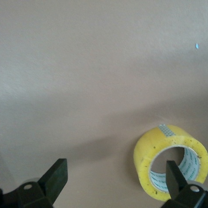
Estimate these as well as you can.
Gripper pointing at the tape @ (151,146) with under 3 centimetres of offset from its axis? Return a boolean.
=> False
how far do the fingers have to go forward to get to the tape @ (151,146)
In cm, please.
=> 7.4
